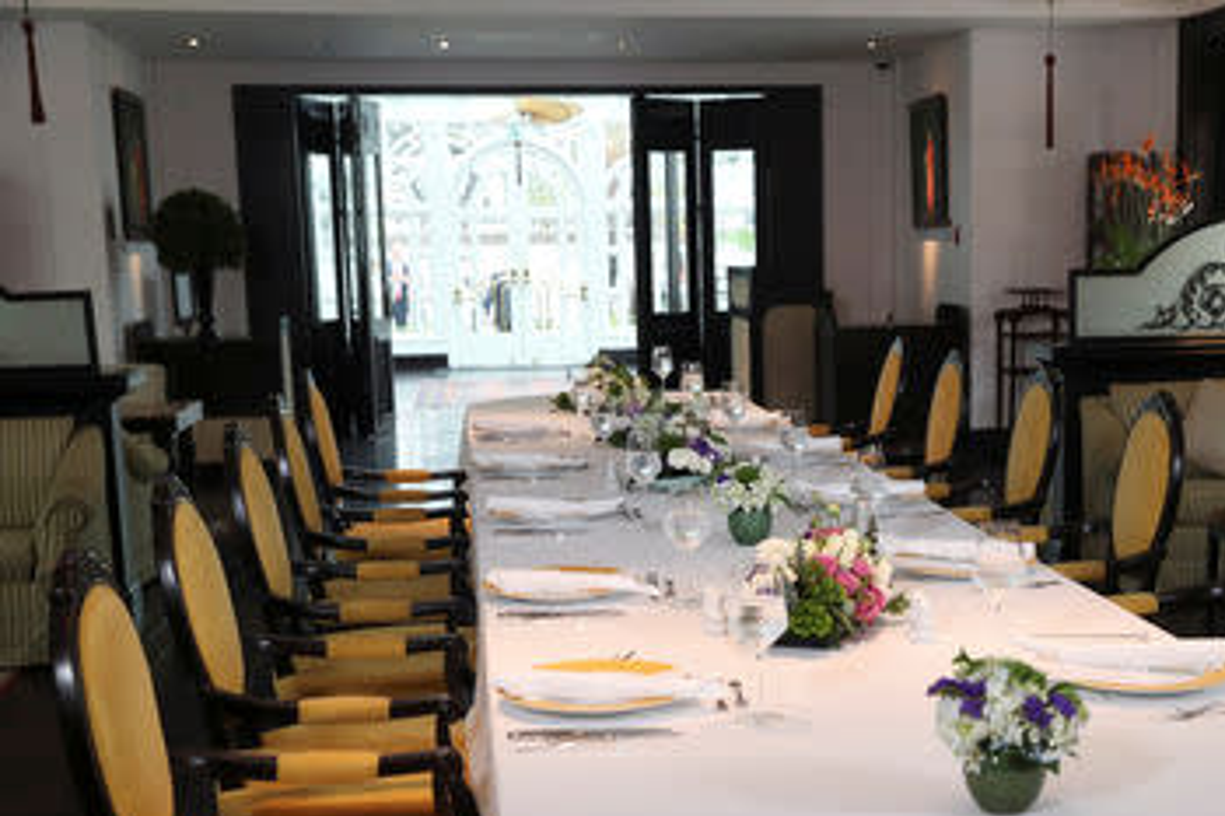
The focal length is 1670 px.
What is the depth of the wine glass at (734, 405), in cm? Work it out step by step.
Edge pixels: (735, 378), (737, 425)
Physical size ≈ 17.2 cm
Size in pixels = √((737 − 735)² + (425 − 378)²) = 47 px
Depth = focal length × physical size ÷ size in pixels = 1670 × 17.2 ÷ 47 = 611.1 cm
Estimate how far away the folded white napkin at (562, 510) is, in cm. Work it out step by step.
Edge pixels: (484, 508), (622, 509)
Physical size ≈ 33.5 cm
Size in pixels = √((622 − 484)² + (509 − 508)²) = 138 px
Depth = focal length × physical size ÷ size in pixels = 1670 × 33.5 ÷ 138 = 405.4 cm
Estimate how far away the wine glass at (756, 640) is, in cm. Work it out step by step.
Edge pixels: (762, 591), (757, 722)
Physical size ≈ 19.1 cm
Size in pixels = √((762 − 757)² + (722 − 591)²) = 131 px
Depth = focal length × physical size ÷ size in pixels = 1670 × 19.1 ÷ 131 = 243.5 cm
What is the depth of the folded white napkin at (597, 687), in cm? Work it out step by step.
Edge pixels: (498, 685), (722, 689)
Physical size ≈ 32.6 cm
Size in pixels = √((722 − 498)² + (689 − 685)²) = 224 px
Depth = focal length × physical size ÷ size in pixels = 1670 × 32.6 ÷ 224 = 243.0 cm
